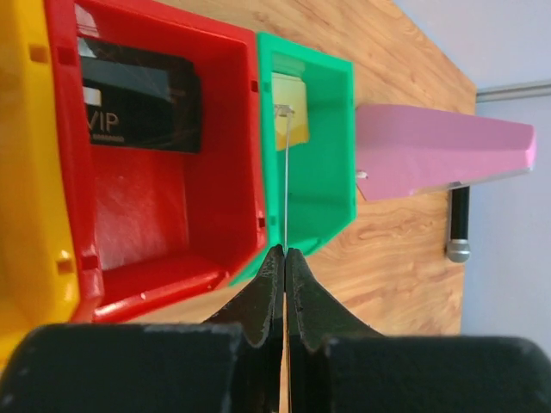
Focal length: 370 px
### Pixel [240, 77] and pixel [306, 196]: which is further from the camera?
[A] pixel [306, 196] [B] pixel [240, 77]
A

### Measure the straight-line distance from pixel [75, 249] to pixel [338, 197].
[A] 4 inches [B] 9 inches [C] 2 inches
B

### Estimate how far from the lens pixel [75, 249] is.
[A] 12 inches [B] 6 inches [C] 23 inches
B

